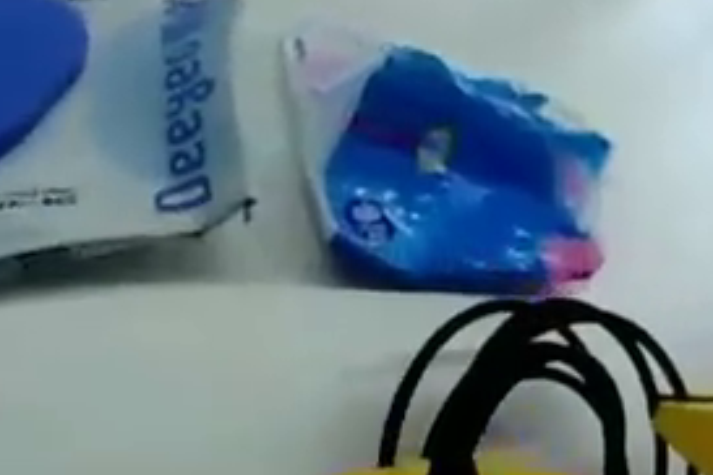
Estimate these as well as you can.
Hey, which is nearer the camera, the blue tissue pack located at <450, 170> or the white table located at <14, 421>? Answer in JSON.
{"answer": "white table"}
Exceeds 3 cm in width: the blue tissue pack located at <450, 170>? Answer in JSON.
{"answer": true}
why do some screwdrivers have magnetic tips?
The magnet holds a steel screw on the tip so it's easier to start in tight spots.
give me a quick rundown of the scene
Two packages are lying on a white surface, one mostly white and one shiny blue with pink patches. Black cables and some yellow parts show at the bottom right. The image is fairly blurry.
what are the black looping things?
They look like black cables, bent into arches near the yellow parts.
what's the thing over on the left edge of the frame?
It's a white package with blue lettering and a dark blue shape printed on it, partly out of frame.
